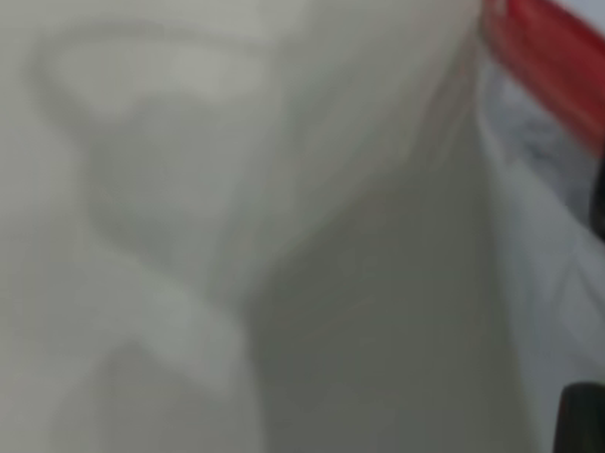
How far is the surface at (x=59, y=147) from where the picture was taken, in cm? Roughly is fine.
24 cm or so.
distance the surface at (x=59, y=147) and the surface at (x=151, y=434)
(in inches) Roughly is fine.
That's roughly 3 in.
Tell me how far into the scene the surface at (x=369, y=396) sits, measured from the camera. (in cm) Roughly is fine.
Around 22 cm.
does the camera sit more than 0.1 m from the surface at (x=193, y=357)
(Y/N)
Y
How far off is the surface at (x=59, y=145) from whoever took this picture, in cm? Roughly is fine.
24 cm or so.
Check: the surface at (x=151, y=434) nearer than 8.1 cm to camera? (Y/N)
N
